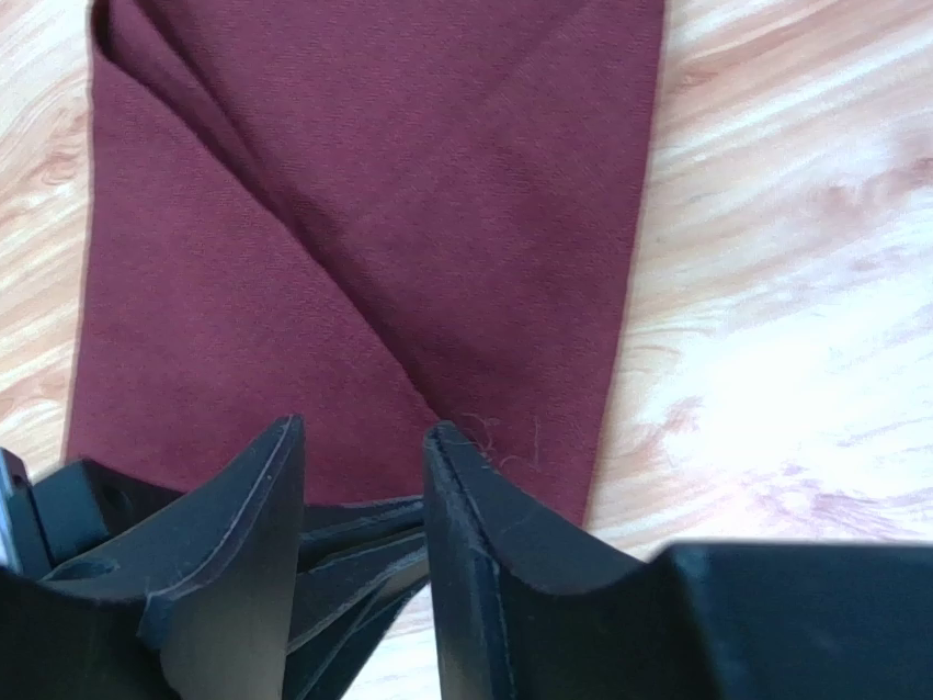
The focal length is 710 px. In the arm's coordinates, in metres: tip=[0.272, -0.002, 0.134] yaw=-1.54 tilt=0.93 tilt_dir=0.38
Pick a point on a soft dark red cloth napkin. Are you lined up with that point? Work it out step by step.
Soft dark red cloth napkin: pixel (374, 113)
Going straight down, the gripper lands at: (503, 385)
Error right in the picture ~ -0.050 m
Error up in the picture ~ 0.105 m
Picture right, in the arm's axes = (cos(yaw), sin(yaw)) = (cos(-1.54), sin(-1.54)) = (0.031, -1.000)
Picture up, in the arm's axes = (-sin(yaw), cos(yaw)) = (1.000, 0.031)
Move = error right * picture right + error up * picture up = -0.050 * (0.031, -1.000) + 0.105 * (1.000, 0.031) = (0.103, 0.053) m
Goal = tip + move = (0.272, -0.002) + (0.103, 0.053) = (0.375, 0.051) m
Distance to move = sqrt(0.103**2 + 0.053**2) = 0.116 m
Lined up (within 0.02 m)? 0.116 >= 0.02, so no
